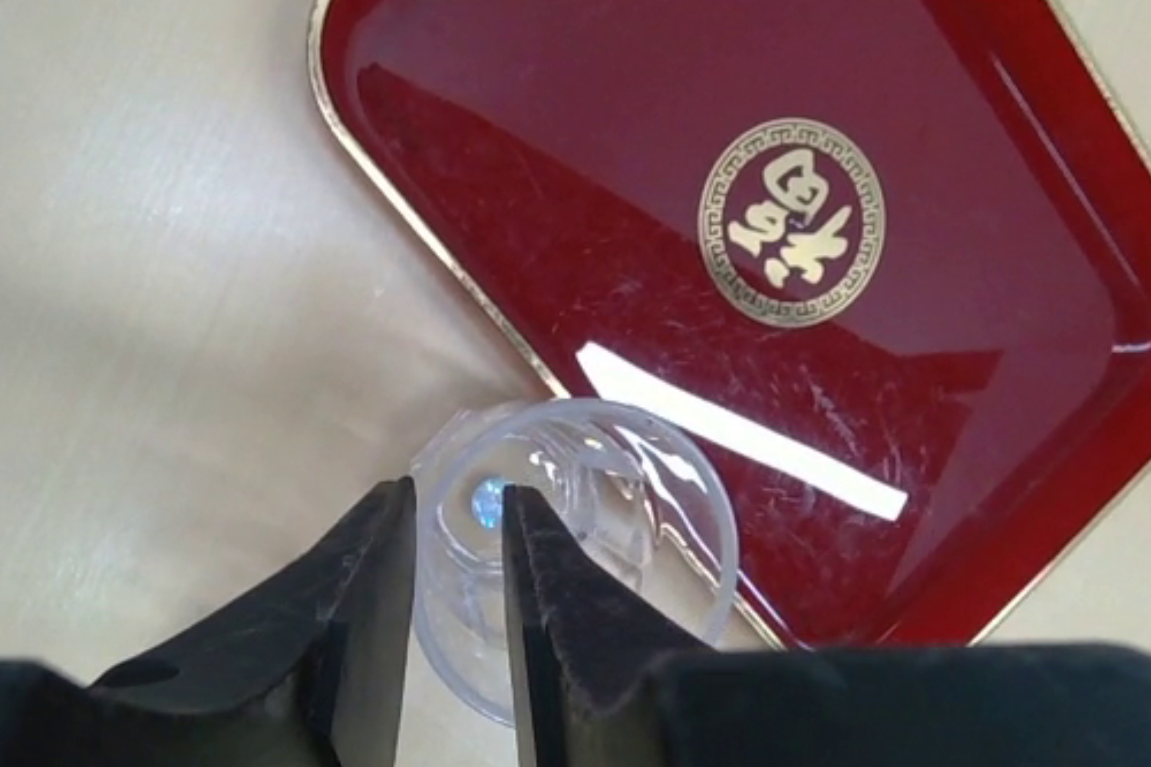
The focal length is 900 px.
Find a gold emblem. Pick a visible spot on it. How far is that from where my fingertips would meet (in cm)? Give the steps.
Where the fingertips would meet: at (456, 500), depth ≈ 14.9 cm
Gold emblem: at (790, 199), depth ≈ 24.1 cm
Forward = object depth - fingertip depth = 24.1 - 14.9 = 9.2 cm
Right of the fingertips ≈ 8.6 cm
Down from the fingertips ≈ -7.1 cm
Distance = √(forward² + right² + down²) = √(9.2² + 8.6² + (-7.1)²) = 14.5 cm
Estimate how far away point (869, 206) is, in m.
0.245
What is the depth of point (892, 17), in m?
0.241
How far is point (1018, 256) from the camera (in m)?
0.256
